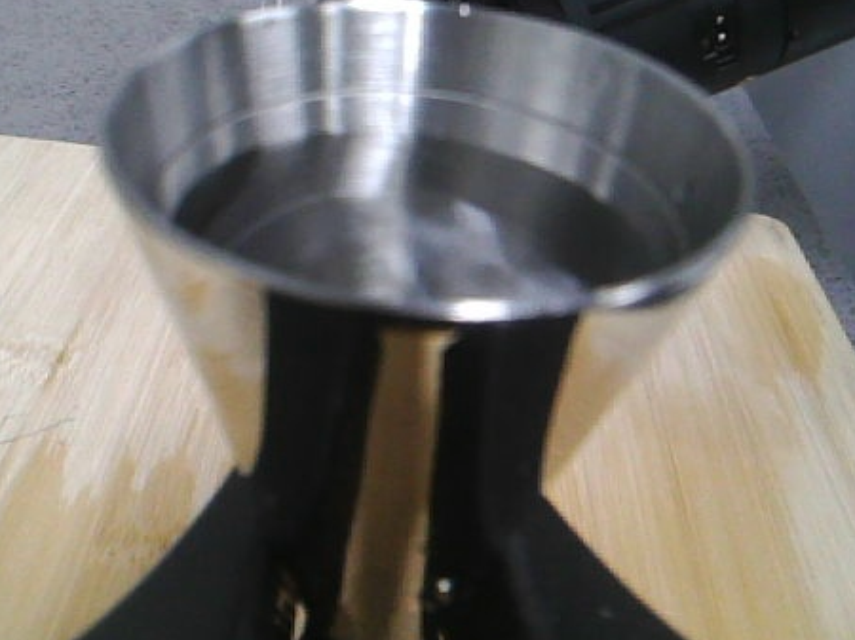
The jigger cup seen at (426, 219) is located 4.2 cm from the end effector's fingertips.
